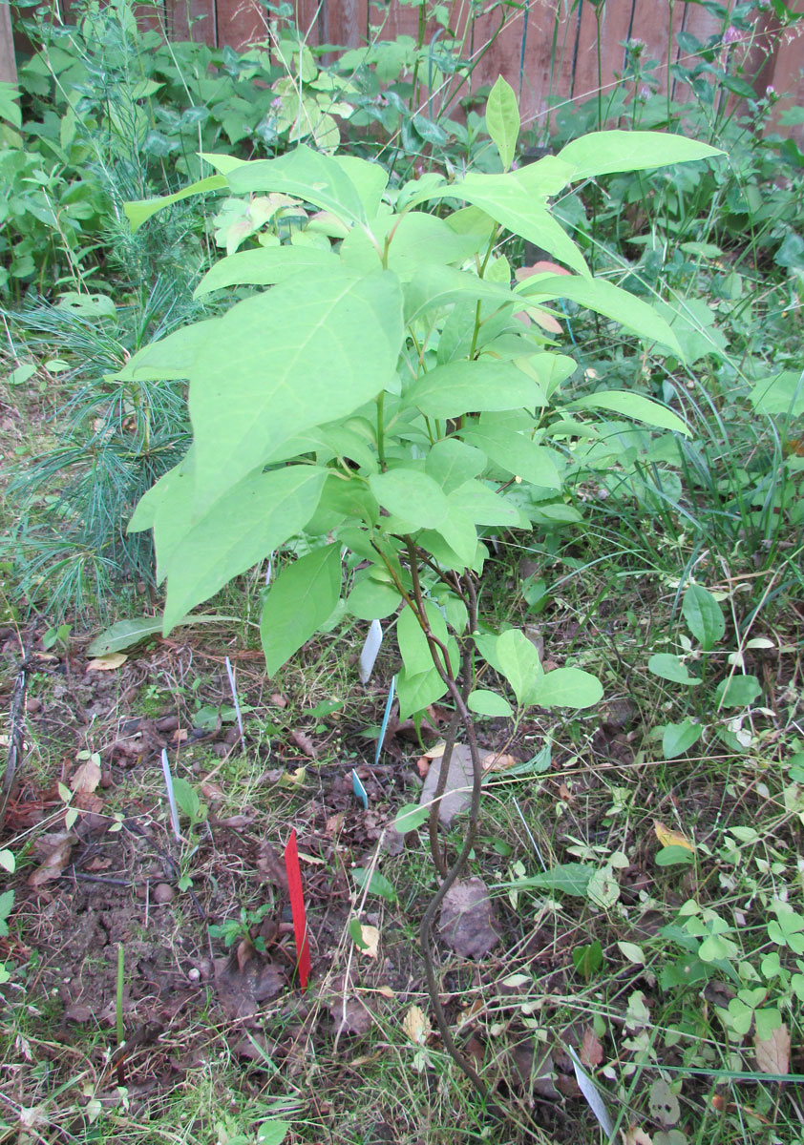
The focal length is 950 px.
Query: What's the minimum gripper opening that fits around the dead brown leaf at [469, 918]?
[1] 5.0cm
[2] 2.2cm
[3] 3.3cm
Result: [1] 5.0cm
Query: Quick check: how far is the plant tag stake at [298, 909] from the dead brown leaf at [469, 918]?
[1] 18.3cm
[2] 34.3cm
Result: [1] 18.3cm
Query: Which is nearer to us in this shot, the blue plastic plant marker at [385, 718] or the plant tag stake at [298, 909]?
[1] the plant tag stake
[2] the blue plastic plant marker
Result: [1] the plant tag stake
